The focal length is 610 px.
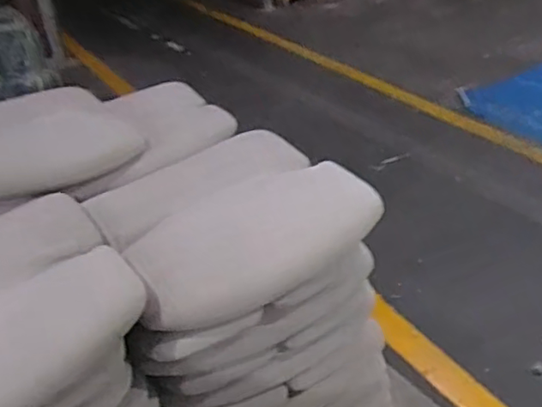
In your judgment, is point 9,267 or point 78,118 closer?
point 9,267

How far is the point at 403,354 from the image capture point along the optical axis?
6.472 ft

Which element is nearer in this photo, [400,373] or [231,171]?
[231,171]

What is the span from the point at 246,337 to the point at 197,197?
266mm

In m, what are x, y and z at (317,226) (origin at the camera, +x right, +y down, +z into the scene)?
(0.076, 0.037, 1.001)

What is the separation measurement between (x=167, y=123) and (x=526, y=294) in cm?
147.1

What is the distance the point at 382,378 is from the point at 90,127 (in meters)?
0.773

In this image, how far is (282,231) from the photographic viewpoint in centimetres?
100.8

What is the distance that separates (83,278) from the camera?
89.7cm

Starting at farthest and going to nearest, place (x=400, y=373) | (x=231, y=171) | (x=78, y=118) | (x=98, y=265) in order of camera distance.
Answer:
(x=400, y=373) > (x=78, y=118) > (x=231, y=171) > (x=98, y=265)

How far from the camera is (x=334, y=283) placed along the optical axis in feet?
3.360

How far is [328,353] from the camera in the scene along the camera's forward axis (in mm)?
1105

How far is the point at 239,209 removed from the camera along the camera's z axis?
1.068 m

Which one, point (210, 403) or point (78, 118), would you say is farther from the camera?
point (78, 118)

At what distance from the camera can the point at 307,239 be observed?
0.987 meters

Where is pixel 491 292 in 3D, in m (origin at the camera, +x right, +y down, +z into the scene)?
(0.798, 0.321, 2.200)

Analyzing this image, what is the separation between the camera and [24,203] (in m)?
1.084

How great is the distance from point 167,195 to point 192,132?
0.230m

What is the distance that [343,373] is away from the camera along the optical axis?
1145mm

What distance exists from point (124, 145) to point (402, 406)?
112.3cm

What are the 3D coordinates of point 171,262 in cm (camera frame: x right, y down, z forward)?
(-15.9, 9.4, 98.3)

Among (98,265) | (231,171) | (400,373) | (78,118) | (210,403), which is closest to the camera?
(98,265)

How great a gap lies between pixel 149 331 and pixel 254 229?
0.242 m
